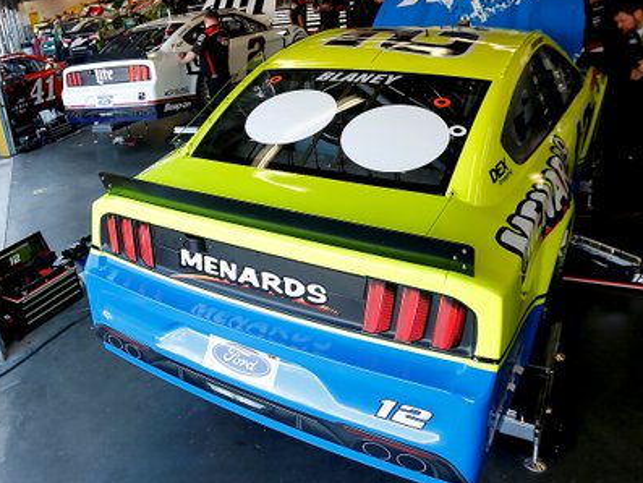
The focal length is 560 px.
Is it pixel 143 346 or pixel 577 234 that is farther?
pixel 577 234

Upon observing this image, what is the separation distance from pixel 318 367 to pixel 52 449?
64.2 inches

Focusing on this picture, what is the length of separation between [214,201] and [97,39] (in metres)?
13.7

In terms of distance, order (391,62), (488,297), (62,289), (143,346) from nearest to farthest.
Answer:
1. (488,297)
2. (143,346)
3. (391,62)
4. (62,289)

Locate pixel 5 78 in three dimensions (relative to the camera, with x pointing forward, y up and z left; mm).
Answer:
(9253, 3002, 5798)

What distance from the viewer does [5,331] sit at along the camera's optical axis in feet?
11.2

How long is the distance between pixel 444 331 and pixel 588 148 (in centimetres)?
302

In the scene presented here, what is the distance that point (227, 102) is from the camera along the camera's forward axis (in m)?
2.88

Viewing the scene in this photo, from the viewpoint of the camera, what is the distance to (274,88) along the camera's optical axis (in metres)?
2.84

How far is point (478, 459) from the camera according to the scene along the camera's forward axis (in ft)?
6.27

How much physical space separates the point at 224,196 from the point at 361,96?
2.79 feet

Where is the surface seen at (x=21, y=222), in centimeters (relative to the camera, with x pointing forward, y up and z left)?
(534, 18, 310)

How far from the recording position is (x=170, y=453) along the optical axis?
8.72 feet

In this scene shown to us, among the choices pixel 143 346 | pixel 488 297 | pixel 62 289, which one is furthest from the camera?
pixel 62 289

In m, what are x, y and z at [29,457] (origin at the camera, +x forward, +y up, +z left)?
(2.62, -1.07, 1.44)

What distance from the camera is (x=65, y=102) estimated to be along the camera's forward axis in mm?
7093

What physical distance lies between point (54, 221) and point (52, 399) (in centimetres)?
282

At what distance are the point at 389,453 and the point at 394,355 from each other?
0.37 meters

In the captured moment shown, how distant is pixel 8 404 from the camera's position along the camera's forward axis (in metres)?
2.96

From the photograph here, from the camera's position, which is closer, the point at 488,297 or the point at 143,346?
the point at 488,297

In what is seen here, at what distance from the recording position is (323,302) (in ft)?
6.40

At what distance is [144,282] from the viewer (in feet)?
7.33
